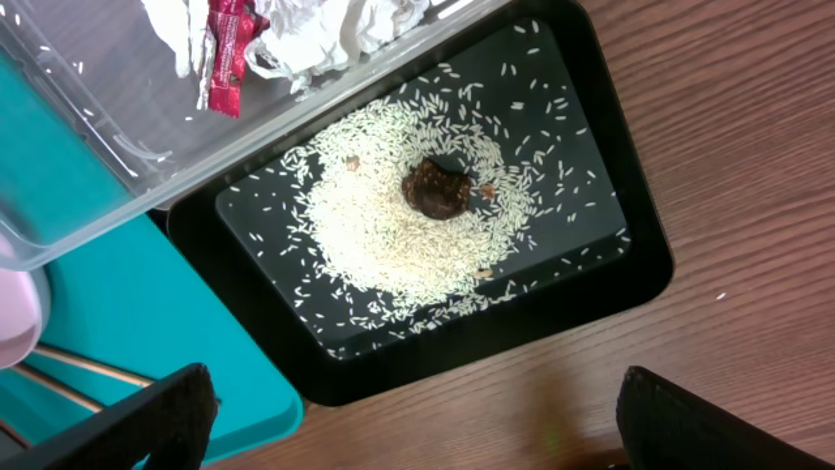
(1) Measure the sideways offset of the black tray at [583, 295] from the jaws.
A. left 11 centimeters B. right 11 centimeters
Solution: B
(2) how far forward along the gripper's axis is the black tray at [583, 295] relative to the finger tips
A. 12 centimeters B. 17 centimeters
Solution: B
